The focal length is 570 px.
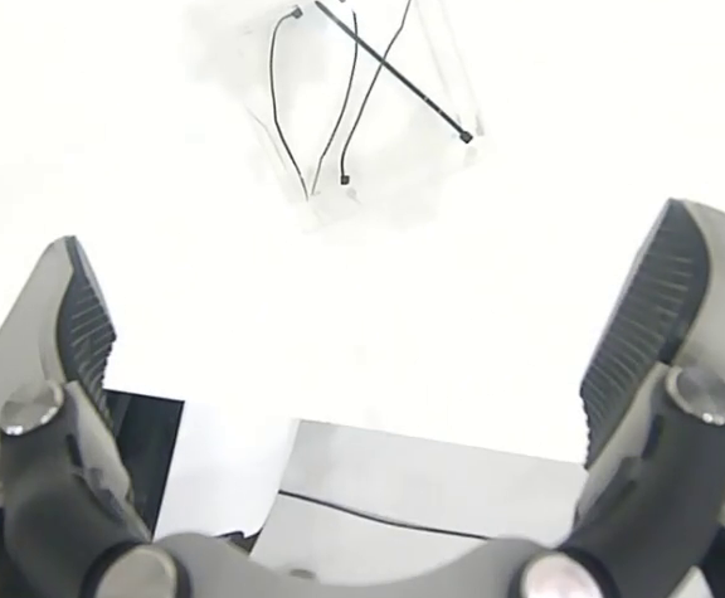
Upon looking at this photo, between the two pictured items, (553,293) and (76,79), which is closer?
(76,79)

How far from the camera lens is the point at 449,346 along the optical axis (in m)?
0.333

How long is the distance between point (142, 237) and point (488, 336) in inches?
7.83

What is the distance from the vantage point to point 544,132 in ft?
0.911

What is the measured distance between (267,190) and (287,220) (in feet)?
0.063

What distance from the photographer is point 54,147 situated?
26.2 centimetres

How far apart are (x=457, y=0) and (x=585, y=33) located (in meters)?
0.066

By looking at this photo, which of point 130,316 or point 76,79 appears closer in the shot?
point 76,79

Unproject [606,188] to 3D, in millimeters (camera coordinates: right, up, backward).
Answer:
(130, 62, -295)

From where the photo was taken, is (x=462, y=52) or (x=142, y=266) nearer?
(x=462, y=52)

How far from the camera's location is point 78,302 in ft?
0.348

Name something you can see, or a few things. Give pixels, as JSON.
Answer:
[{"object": "zip ties", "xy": [395, 72]}]

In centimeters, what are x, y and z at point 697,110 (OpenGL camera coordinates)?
(17.3, 9.9, -27.8)

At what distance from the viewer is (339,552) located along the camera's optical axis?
1380 mm

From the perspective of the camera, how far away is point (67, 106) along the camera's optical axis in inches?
9.96

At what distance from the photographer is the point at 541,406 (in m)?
0.358

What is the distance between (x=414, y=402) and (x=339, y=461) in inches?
37.76

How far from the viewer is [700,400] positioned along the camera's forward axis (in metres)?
0.079
